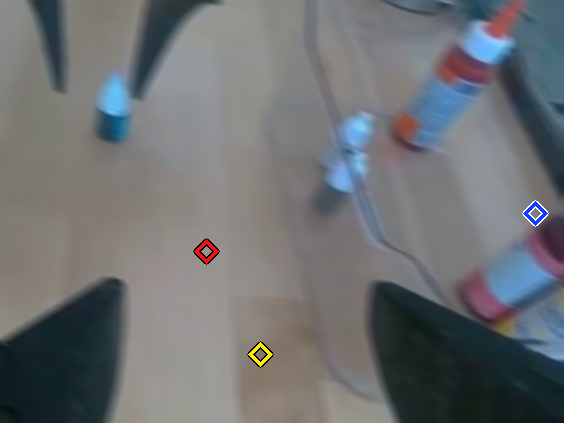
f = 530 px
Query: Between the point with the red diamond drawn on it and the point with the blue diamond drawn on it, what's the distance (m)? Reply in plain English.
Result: The actual distance between the point with the red diamond drawn on it and the point with the blue diamond drawn on it is close to 0.265 m.
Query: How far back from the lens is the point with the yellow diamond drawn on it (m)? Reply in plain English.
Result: The depth at the point with the yellow diamond drawn on it is 0.275 m.
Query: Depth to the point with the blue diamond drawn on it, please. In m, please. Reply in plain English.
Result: The point with the blue diamond drawn on it is at a depth of 0.427 m.
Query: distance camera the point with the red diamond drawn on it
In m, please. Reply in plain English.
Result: The point with the red diamond drawn on it sits 0.301 m from the camera.
